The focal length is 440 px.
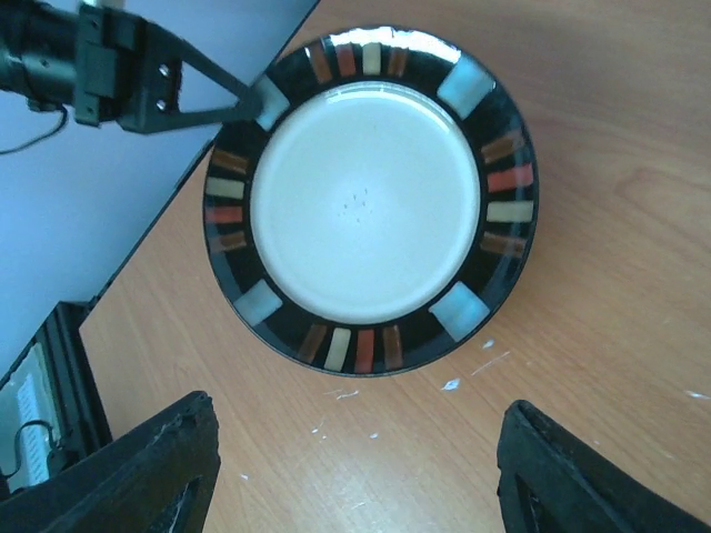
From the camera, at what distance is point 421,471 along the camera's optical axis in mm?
296

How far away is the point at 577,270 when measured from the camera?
282mm

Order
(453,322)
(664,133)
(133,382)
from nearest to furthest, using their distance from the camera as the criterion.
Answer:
(453,322) → (664,133) → (133,382)

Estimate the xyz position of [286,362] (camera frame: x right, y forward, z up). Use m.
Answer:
(-0.061, 0.386, -0.087)

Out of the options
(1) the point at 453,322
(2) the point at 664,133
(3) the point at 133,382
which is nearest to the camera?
(1) the point at 453,322

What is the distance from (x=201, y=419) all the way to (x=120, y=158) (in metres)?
0.587

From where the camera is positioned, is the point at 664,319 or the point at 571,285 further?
the point at 571,285

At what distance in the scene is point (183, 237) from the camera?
525mm

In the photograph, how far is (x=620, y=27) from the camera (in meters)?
0.314

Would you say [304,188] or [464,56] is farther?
[304,188]

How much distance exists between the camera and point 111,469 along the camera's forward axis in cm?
6.4

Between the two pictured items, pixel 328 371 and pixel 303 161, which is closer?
pixel 328 371

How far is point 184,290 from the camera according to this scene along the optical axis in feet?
1.617

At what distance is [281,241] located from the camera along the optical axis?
314mm

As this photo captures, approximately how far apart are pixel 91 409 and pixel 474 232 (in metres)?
0.505

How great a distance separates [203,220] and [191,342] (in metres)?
0.200

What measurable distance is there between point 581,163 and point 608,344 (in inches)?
4.94

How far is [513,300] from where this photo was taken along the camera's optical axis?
29.8 centimetres

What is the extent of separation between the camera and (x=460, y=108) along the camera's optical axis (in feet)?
0.872

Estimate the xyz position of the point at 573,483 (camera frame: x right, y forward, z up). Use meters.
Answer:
(0.033, 0.064, -0.033)

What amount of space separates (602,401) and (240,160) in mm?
283

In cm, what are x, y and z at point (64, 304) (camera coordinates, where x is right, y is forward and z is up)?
(-43.5, 64.4, -6.1)

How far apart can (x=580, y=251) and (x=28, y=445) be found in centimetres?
69.0
